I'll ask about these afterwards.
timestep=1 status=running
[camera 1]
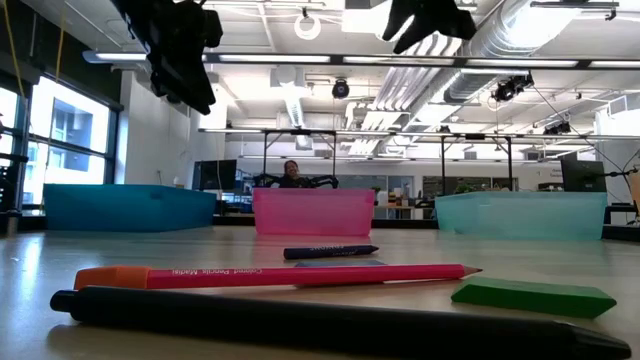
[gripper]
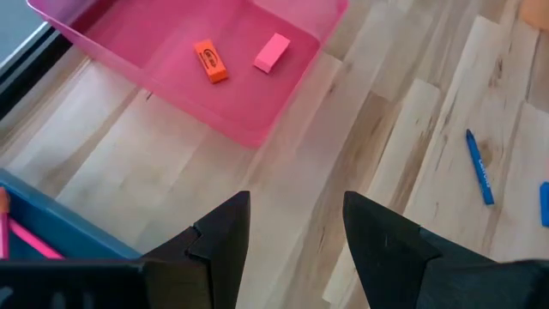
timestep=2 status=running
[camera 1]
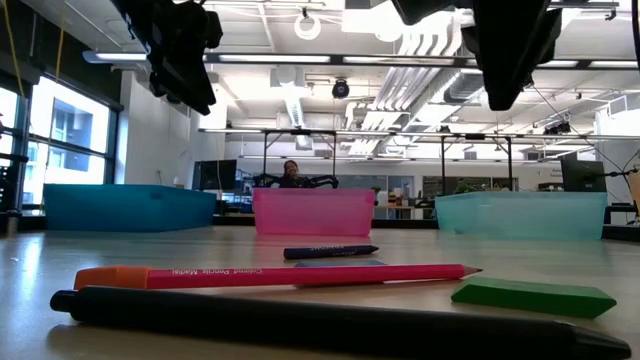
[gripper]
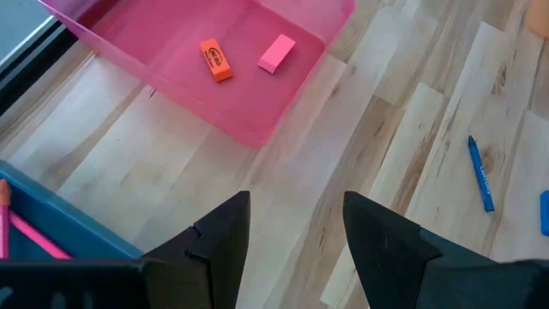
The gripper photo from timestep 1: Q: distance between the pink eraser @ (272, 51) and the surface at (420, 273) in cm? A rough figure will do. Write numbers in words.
Thirty centimetres.
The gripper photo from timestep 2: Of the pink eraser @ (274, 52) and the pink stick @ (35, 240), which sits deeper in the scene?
The pink eraser.
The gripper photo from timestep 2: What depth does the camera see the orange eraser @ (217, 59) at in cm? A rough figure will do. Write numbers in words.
Thirty-one centimetres.
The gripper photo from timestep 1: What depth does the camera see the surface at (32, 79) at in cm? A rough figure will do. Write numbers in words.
Twenty-nine centimetres.
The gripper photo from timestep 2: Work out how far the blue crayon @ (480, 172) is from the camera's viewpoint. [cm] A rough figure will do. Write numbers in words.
Thirty-one centimetres.
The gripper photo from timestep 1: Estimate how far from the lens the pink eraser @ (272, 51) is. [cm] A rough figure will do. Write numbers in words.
Thirty-two centimetres.
